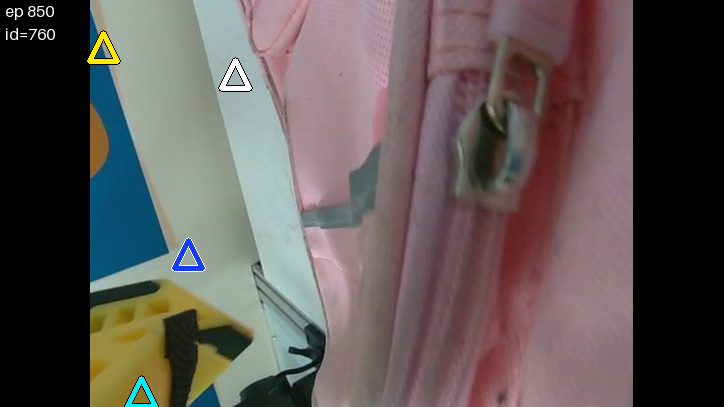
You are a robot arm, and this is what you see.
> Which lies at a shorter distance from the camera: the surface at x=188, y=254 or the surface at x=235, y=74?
The surface at x=235, y=74.
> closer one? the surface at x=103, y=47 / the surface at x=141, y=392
The surface at x=141, y=392.
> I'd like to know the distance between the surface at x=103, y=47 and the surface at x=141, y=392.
About 0.658 m.
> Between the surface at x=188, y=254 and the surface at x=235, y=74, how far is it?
About 0.330 m.
